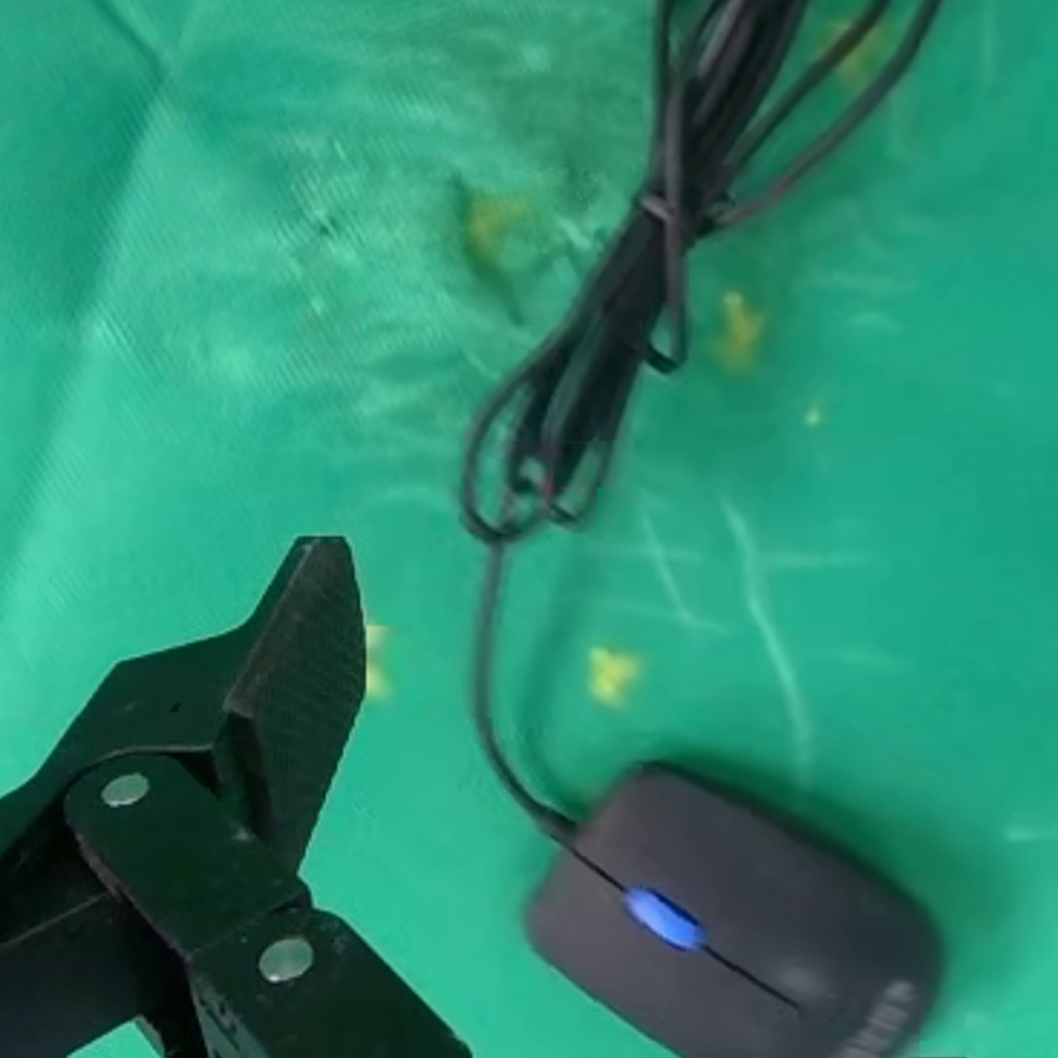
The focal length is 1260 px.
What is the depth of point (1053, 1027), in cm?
35.7
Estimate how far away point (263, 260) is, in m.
0.223
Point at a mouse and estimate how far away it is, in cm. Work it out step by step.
Position in the image: (736, 912)
Edges: (671, 1049), (793, 823)
Apparent size = √((793 − 671)² + (1049 − 823)²) = 257 px
Actual size ≈ 6.4 cm
Depth = focal length × actual size / apparent size = 1260 × 6.4 / 257 = 31.4 cm
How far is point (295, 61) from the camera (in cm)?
21.4
